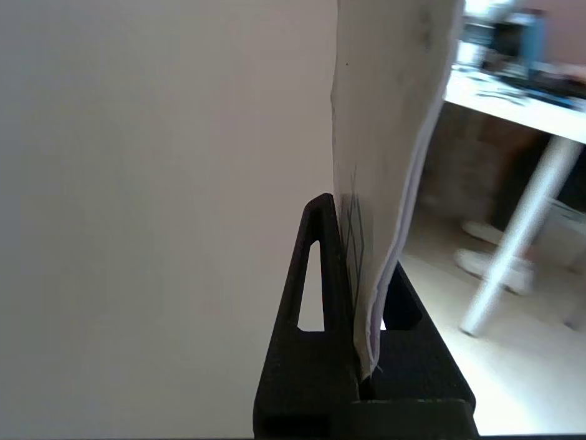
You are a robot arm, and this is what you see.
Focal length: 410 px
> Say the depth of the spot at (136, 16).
About 229 millimetres
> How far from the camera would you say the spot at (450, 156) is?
About 1721 millimetres
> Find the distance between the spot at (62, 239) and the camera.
About 270 millimetres
